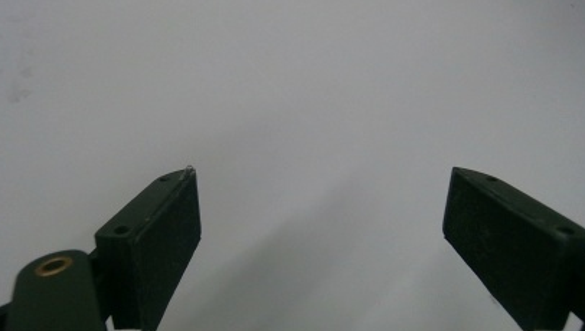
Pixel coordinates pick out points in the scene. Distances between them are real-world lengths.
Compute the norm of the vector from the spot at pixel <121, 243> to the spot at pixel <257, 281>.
approx. 7.9 cm
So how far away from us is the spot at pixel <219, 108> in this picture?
approx. 18.8 cm
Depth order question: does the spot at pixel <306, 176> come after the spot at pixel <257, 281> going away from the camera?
yes
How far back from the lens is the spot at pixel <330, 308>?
approx. 12.5 cm
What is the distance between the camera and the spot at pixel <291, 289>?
approx. 12.9 cm
